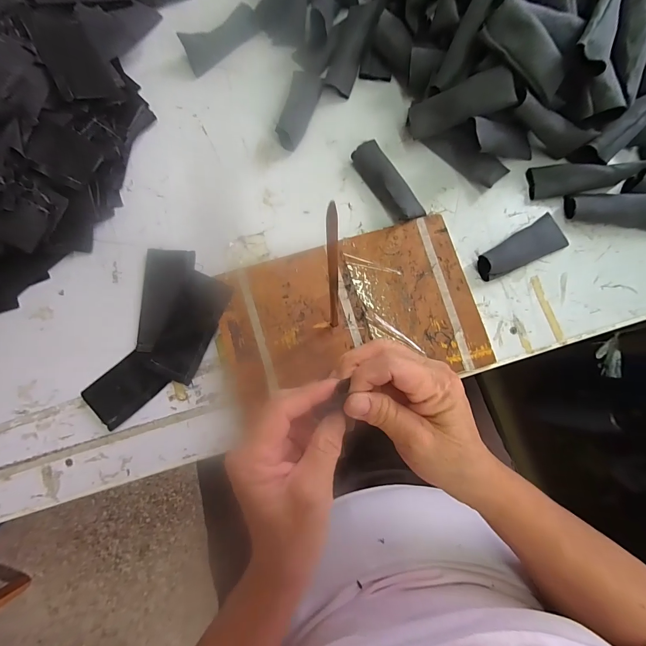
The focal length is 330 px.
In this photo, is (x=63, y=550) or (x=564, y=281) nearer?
(x=564, y=281)

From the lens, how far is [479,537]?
0.287m

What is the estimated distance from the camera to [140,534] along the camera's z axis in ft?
3.465

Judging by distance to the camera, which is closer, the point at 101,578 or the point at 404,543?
the point at 404,543

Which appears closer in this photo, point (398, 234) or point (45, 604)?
point (398, 234)

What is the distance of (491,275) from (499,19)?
0.778ft

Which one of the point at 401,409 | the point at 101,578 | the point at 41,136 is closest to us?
the point at 401,409

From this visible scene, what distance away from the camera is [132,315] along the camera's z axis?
37.3cm

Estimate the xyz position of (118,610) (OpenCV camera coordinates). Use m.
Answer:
(-0.633, 0.889, 1.022)

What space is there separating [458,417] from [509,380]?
2.665 ft

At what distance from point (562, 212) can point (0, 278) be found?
627 millimetres

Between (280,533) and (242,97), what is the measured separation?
47.2 cm

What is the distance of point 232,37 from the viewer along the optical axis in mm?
424

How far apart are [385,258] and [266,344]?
0.161m

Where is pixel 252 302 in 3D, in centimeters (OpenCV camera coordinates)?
(-7.6, -2.3, 36.1)

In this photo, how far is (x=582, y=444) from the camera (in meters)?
0.748

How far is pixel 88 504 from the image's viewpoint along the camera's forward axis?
1.068 meters

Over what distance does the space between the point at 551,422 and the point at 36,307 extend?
3.343 feet

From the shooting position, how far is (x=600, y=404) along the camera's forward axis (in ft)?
2.279

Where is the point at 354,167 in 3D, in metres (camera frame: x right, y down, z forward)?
(0.038, -0.188, 0.400)

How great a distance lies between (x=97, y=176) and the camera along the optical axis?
36.4 cm

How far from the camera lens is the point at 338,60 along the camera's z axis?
40.0 cm

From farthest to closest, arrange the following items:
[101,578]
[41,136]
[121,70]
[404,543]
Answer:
[101,578] → [121,70] → [41,136] → [404,543]
